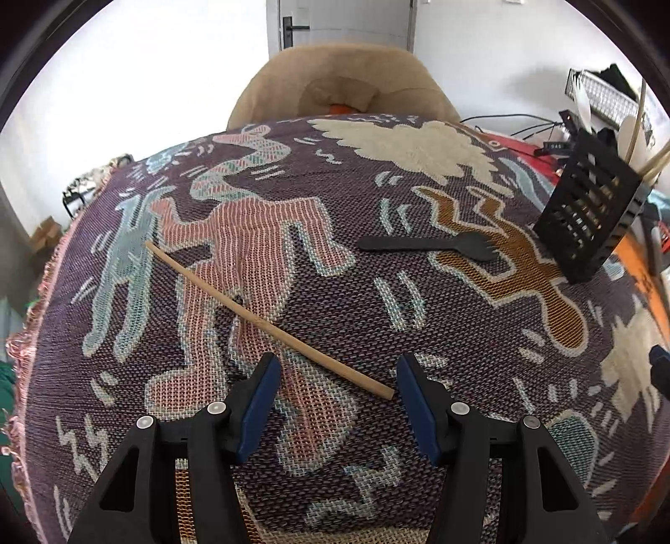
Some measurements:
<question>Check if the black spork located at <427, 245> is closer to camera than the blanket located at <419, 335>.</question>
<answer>No</answer>
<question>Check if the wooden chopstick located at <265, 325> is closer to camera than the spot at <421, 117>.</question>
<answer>Yes</answer>
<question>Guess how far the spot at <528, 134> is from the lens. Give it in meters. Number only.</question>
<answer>0.595</answer>
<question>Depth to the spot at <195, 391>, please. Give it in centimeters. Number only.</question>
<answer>10.8</answer>
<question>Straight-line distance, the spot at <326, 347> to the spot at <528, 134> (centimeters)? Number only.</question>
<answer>101.6</answer>
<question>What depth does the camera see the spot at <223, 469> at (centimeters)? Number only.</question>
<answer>4.8</answer>
